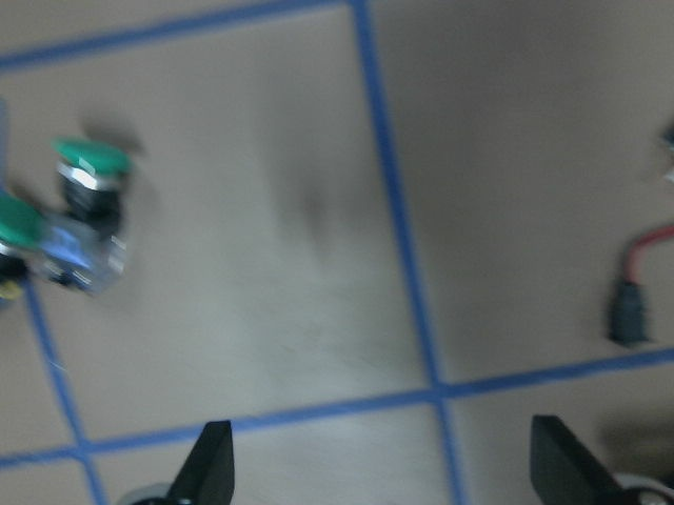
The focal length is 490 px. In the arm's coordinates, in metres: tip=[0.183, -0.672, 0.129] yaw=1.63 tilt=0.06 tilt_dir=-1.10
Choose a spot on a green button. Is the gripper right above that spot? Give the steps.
Green button: at (99, 158)
Spot straight below the gripper: (373, 311)
Gap right in the image ≈ -0.161 m
Gap up in the image ≈ 0.100 m
Image right, in the arm's axes = (cos(yaw), sin(yaw)) = (cos(1.63), sin(1.63)) = (-0.059, 0.998)
Image up, in the arm's axes = (-sin(yaw), cos(yaw)) = (-0.998, -0.059)
Move = gap right · image right + gap up · image up = -0.161 · (-0.059, 0.998) + 0.100 · (-0.998, -0.059) = (-0.090, -0.167) m
New position = tip + move = (0.183, -0.672) + (-0.090, -0.167) = (0.093, -0.839) m
Distance to move = √((-0.090)² + (-0.167)²) = 0.190 m
Lined up (within 0.02 m)? 0.190 ≥ 0.02, so no
